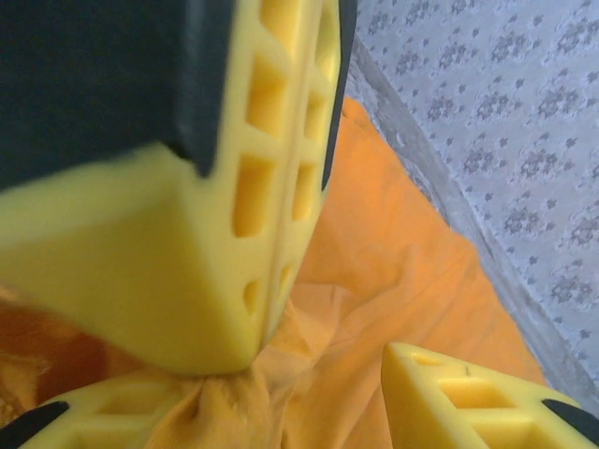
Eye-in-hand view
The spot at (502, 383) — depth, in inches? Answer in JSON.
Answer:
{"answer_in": 2.7}
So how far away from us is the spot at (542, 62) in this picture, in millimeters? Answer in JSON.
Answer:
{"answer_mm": 519}
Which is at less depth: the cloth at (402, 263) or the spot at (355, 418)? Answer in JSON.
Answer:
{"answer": "spot at (355, 418)"}
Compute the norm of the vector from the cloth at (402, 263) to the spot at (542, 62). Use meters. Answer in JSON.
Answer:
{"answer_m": 0.407}
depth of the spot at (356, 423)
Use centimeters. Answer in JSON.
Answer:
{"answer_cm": 19.1}
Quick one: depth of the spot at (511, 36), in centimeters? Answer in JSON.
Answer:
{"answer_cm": 54.6}
